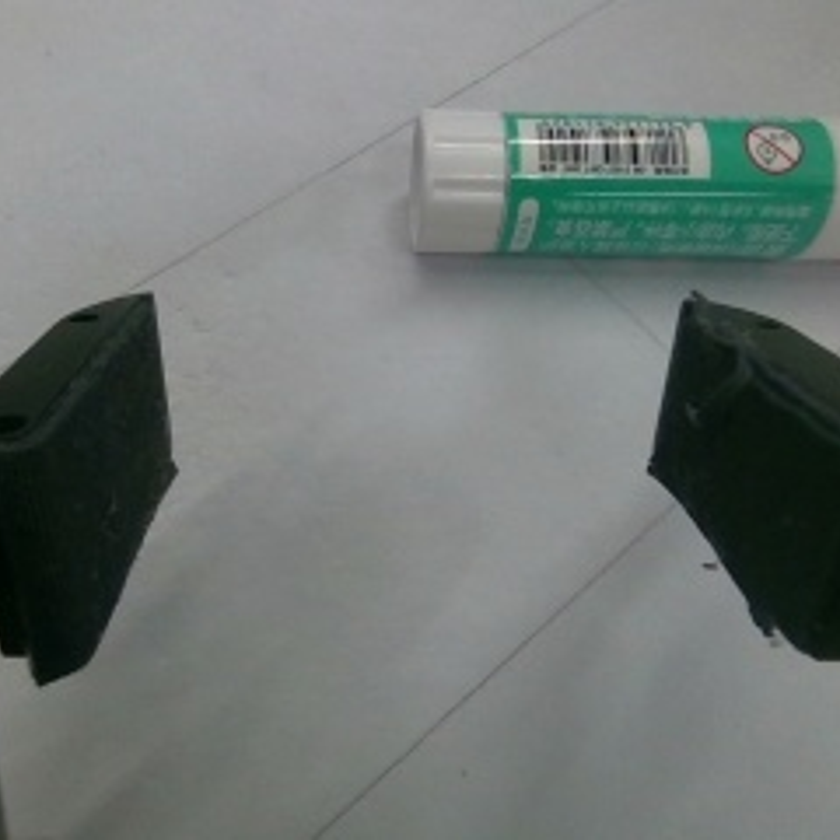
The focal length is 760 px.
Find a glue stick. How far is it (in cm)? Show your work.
Location: (572, 183)
Endpoints: (693, 258), (696, 118)
Apparent span = √((696 - 693)² + (258 - 118)²) = 140 px
Real span ≈ 2.4 cm
Distance from the camera = focal length · real span / apparent span = 760 · 2.4 / 140 = 13.0 cm
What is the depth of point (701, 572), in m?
0.125
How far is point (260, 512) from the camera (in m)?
0.126
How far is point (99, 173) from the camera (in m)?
0.153
